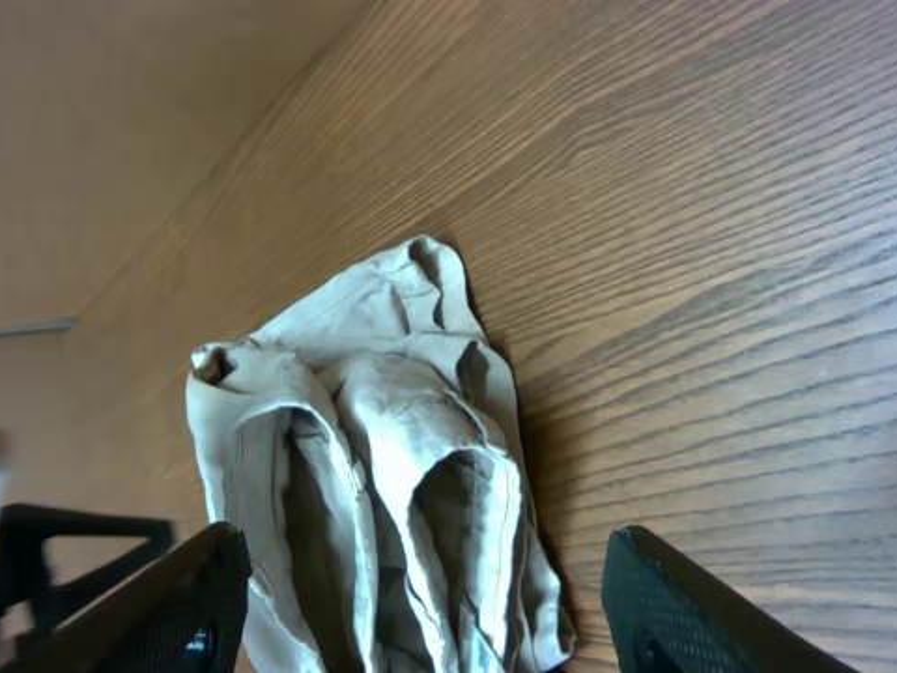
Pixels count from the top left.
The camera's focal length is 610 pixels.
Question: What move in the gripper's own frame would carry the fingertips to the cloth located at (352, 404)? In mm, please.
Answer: 36 left / 83 down / 182 forward

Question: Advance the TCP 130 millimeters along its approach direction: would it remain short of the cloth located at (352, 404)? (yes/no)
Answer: yes

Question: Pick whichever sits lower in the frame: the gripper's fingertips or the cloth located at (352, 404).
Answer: the gripper's fingertips

